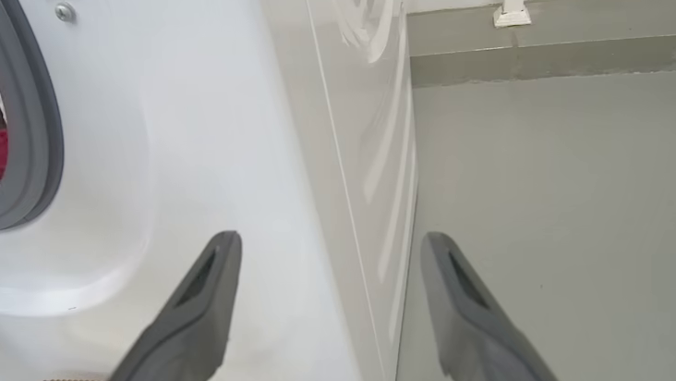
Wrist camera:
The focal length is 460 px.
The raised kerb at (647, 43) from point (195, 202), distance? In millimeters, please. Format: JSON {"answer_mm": 953}
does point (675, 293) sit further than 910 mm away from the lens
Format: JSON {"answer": false}
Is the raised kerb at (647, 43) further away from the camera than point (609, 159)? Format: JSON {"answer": true}
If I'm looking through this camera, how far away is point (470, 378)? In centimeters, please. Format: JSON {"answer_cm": 7.9}
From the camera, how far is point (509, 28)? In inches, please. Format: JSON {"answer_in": 37.8}
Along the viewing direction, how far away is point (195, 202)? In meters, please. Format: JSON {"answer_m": 0.238}
